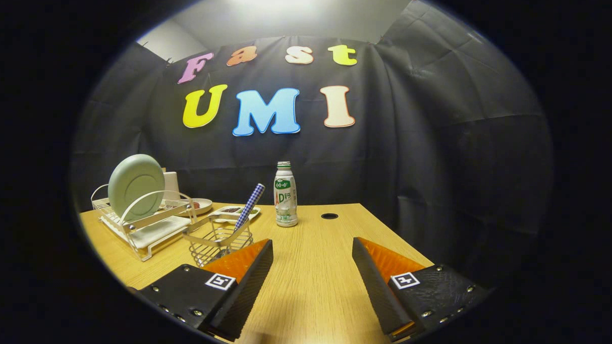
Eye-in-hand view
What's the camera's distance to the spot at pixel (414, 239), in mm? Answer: The depth is 594 mm.
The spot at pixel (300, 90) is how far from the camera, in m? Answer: It's about 0.802 m away.
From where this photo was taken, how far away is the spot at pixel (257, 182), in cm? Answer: Approximately 79.6 cm.
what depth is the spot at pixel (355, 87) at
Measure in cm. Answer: It's roughly 80.9 cm from the lens.
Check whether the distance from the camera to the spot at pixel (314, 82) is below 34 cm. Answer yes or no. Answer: no
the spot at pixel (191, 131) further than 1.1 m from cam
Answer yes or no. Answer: no
